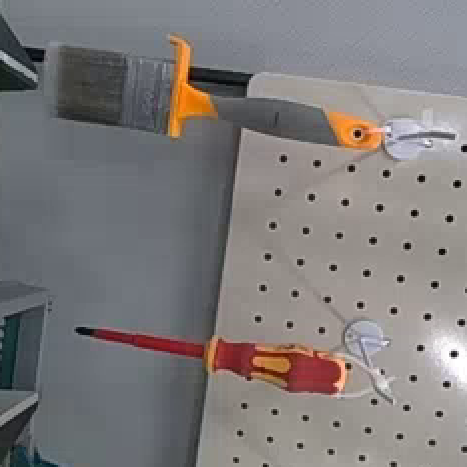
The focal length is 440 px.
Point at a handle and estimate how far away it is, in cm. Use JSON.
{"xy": [302, 370], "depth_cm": 29.8}
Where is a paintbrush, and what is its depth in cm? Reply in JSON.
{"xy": [108, 86], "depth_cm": 29.2}
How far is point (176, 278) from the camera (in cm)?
43.4
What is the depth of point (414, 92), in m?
0.35
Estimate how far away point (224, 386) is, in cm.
40.7
